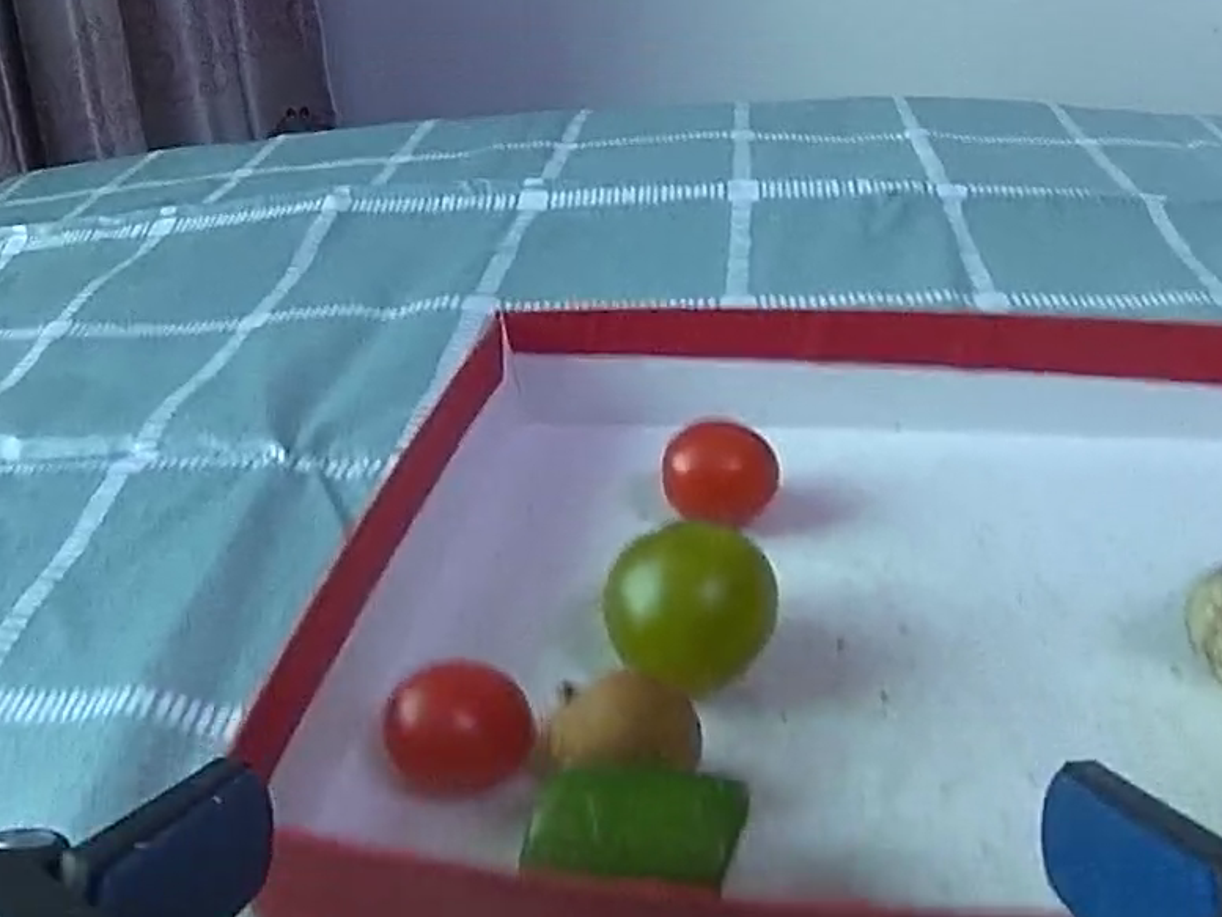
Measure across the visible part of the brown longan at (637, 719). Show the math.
Physical span ≈ 2.7 cm
Edges: (547, 720), (698, 719)
Span in the image = √((698 − 547)² + (720 − 719)²) = 151 px
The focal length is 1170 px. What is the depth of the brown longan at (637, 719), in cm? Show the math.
Distance = focal length × physical span ÷ span in the image = 1170 × 2.7 ÷ 151 = 20.9 cm
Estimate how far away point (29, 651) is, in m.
0.260
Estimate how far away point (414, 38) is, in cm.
125.5
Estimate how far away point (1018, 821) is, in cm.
20.2
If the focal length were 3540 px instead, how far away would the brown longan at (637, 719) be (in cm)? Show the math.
Distance = focal length × physical span ÷ span in the image = 3540 × 2.7 ÷ 151 = 63.3 cm
